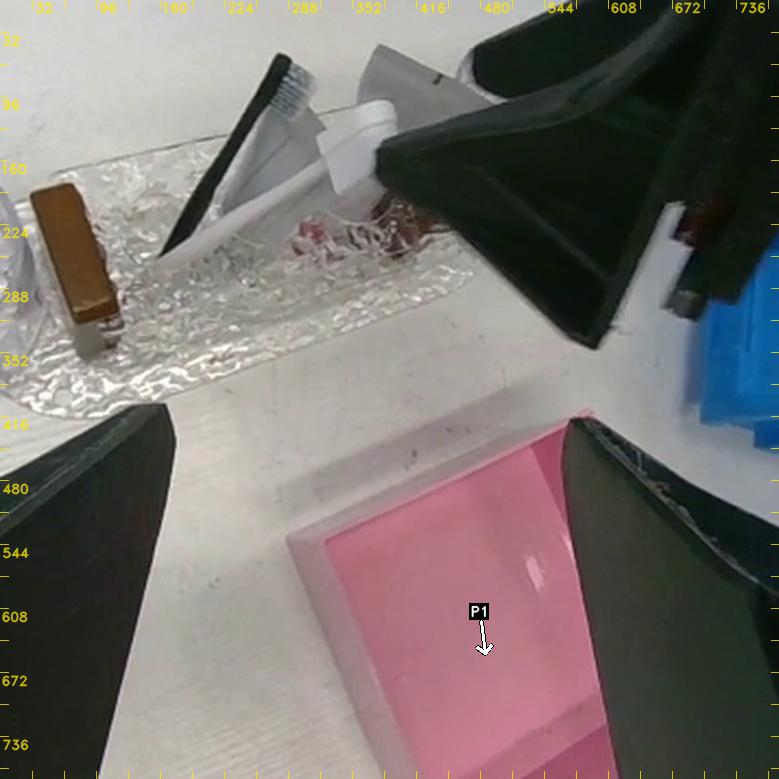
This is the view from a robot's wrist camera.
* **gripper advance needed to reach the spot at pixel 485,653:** 70 mm
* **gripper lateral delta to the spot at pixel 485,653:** 52 mm right
